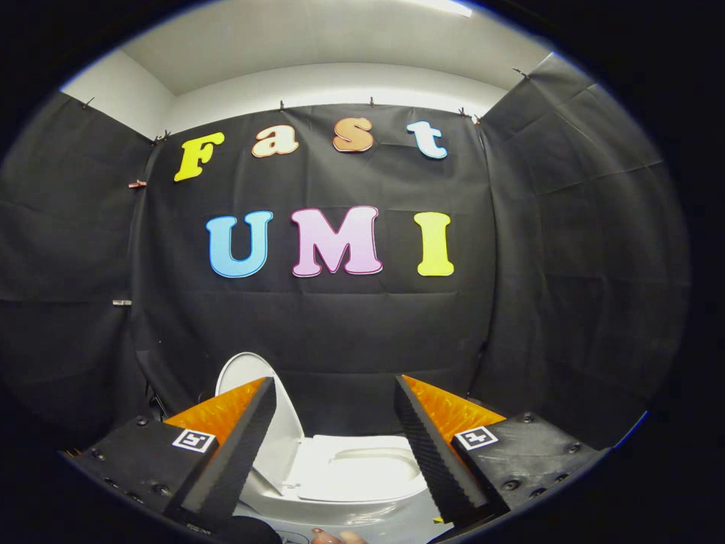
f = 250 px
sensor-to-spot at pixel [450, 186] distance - 108cm
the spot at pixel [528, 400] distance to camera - 72cm
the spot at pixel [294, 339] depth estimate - 90cm
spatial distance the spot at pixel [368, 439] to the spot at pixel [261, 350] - 57cm
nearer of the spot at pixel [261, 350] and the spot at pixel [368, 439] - The spot at pixel [368, 439]
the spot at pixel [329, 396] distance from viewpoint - 90cm
